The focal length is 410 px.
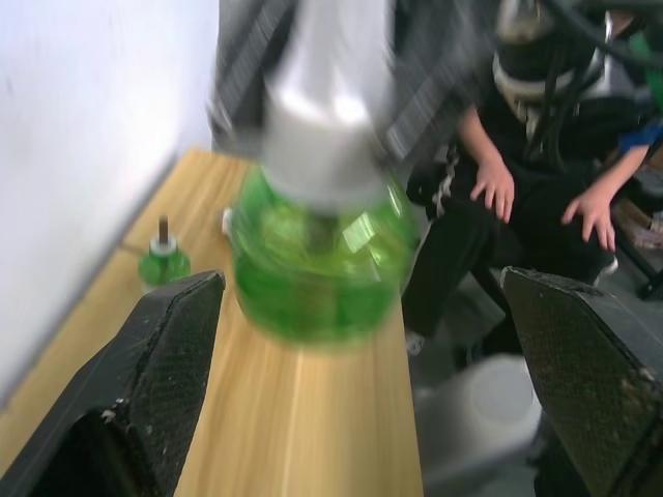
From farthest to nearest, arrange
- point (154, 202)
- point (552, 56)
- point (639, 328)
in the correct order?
point (154, 202) → point (552, 56) → point (639, 328)

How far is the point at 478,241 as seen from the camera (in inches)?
36.35

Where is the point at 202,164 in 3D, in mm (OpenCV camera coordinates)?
(-179, -115, 567)

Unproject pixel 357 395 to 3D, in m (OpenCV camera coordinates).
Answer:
(0.022, 0.119, 0.328)

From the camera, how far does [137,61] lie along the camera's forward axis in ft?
1.292

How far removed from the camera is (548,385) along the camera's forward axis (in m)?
0.082

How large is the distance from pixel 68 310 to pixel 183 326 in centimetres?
33.7

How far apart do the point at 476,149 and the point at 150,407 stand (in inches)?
39.17

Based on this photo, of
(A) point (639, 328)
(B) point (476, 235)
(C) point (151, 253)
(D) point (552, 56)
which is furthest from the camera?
(B) point (476, 235)

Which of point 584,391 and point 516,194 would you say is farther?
point 516,194

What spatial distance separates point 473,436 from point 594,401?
1.201 ft

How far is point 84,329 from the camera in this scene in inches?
13.21

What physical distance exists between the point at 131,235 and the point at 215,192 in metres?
0.125

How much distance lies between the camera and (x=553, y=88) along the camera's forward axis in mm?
248

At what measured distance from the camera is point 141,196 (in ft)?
1.487

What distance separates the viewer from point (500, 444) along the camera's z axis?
14.59 inches

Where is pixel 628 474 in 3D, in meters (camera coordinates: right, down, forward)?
(0.045, 0.035, 0.061)

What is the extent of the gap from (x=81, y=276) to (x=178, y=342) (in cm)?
34.6

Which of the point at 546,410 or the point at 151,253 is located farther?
the point at 151,253

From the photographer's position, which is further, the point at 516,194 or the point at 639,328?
the point at 516,194

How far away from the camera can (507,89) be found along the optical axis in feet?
0.874

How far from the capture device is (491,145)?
954mm
